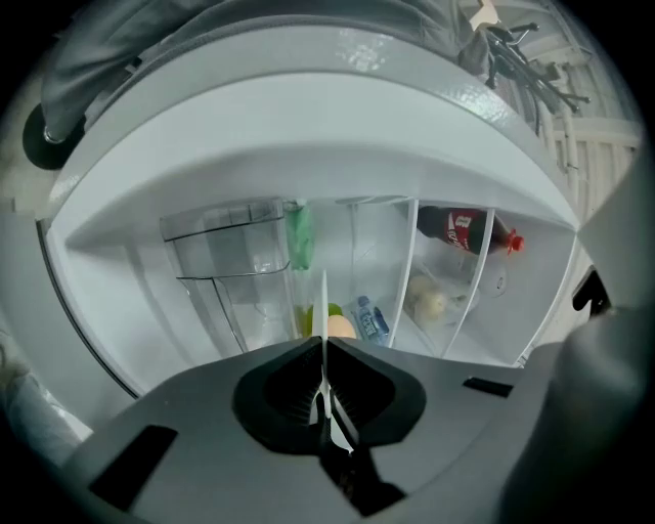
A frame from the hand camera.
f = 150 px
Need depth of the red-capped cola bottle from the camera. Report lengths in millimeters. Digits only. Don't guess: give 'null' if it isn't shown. 267
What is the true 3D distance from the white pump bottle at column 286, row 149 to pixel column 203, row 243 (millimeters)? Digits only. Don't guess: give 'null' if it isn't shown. null
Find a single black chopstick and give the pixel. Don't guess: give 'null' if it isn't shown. null
